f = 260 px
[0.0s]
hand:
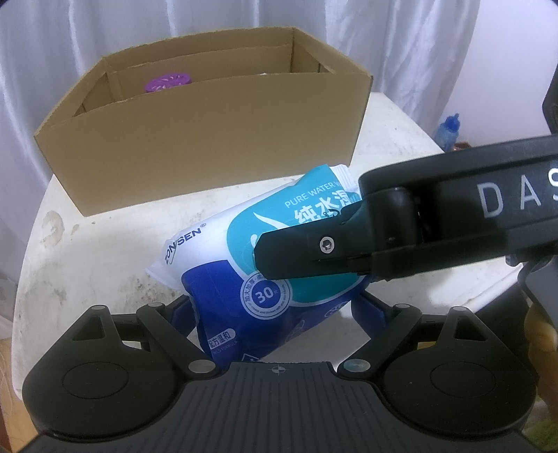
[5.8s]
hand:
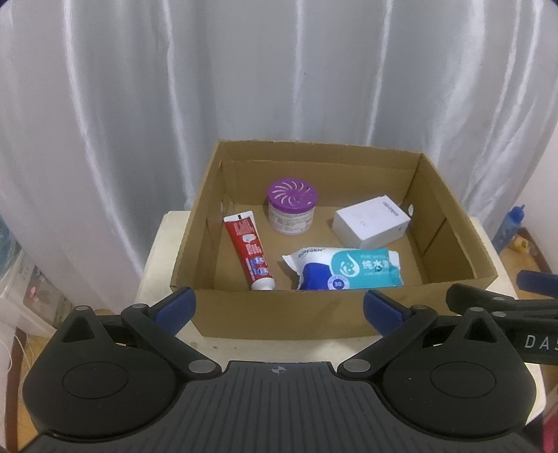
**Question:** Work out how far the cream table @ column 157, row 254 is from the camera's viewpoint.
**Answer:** 30.6 cm

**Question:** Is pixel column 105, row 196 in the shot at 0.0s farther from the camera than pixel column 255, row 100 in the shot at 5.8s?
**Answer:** no

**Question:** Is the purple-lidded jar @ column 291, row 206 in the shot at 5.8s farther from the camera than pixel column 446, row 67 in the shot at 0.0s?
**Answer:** no

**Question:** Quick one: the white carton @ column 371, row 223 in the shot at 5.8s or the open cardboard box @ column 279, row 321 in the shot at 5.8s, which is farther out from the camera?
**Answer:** the white carton

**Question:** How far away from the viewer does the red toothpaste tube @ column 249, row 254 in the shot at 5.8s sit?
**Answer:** 27.7 cm

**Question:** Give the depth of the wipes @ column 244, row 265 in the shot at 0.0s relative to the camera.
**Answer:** 11.4 cm

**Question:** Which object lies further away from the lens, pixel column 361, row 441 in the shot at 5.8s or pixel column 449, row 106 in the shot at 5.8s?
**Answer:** pixel column 449, row 106 in the shot at 5.8s

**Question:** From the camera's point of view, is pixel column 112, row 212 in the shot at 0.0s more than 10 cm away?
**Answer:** yes

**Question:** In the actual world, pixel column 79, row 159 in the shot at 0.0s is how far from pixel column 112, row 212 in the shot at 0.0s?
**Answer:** 7.0 cm

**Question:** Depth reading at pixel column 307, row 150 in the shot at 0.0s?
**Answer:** 22.0 cm

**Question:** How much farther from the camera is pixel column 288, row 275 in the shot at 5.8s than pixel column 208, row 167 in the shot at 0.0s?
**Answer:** 7.2 cm

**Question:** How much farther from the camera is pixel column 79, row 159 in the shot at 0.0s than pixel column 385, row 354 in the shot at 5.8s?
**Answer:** 9.0 cm

